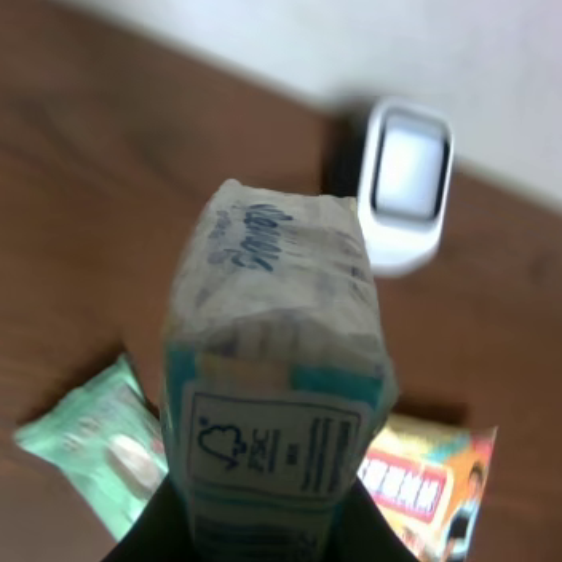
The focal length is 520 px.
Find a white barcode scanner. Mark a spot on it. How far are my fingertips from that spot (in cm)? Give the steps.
Where the fingertips would meet: pixel (245, 465), depth ≈ 9.5 cm
White barcode scanner: pixel (390, 168), depth ≈ 40.7 cm
Ahead = object depth - fingertip depth = 40.7 - 9.5 = 31.2 cm
Right of the fingertips ≈ 11.1 cm
Down from the fingertips ≈ -12.3 cm
Distance = √(ahead² + right² + down²) = √(31.2² + 11.1² + (-12.3)²) = 35.3 cm
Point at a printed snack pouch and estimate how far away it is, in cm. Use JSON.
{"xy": [280, 379], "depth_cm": 5.9}
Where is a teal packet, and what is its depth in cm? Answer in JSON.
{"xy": [94, 438], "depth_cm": 31.8}
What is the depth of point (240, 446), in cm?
6.0
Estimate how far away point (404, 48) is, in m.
0.410
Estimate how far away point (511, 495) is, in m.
0.490
